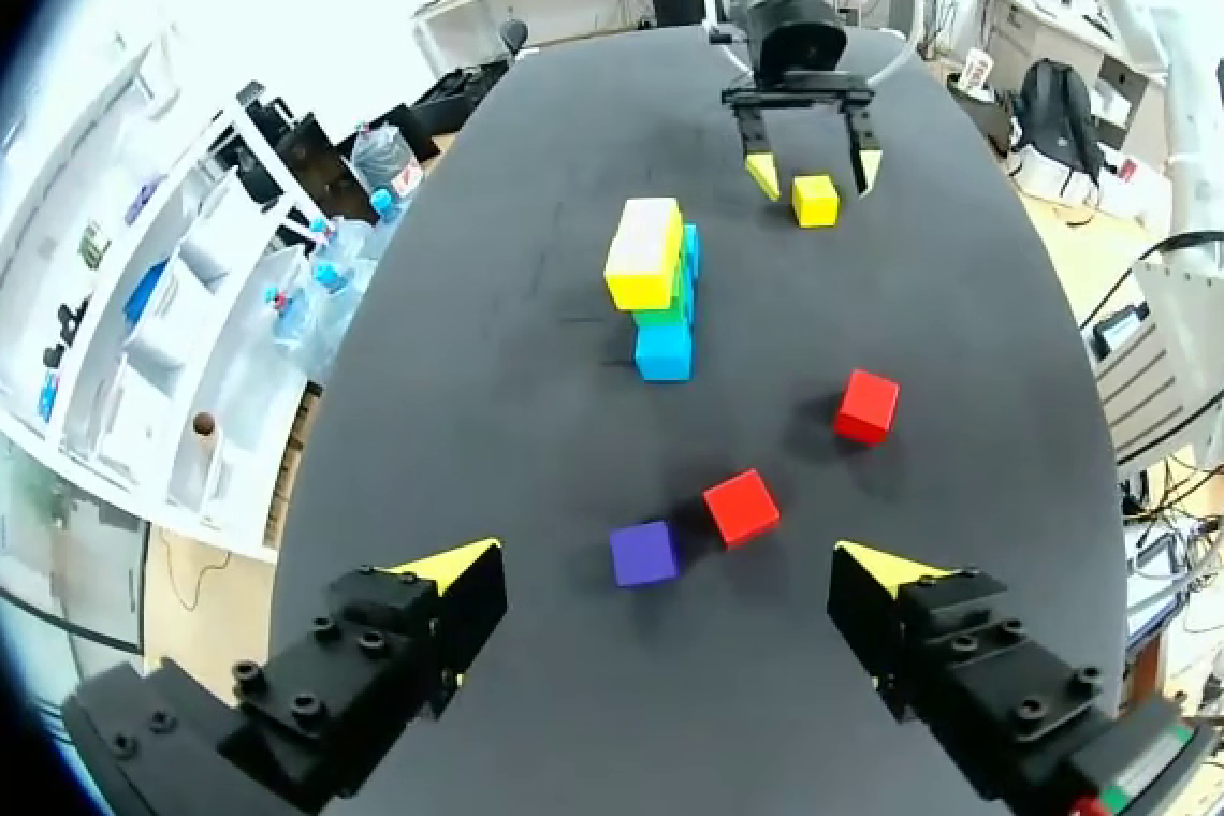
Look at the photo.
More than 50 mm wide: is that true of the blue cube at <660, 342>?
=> no
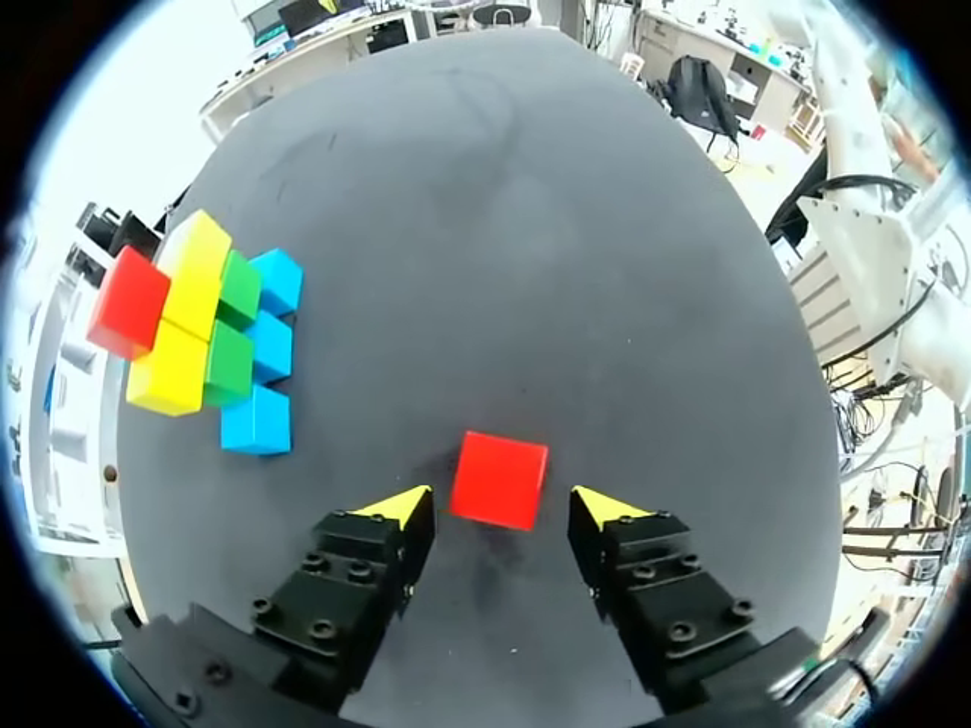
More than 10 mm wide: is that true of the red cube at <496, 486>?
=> yes
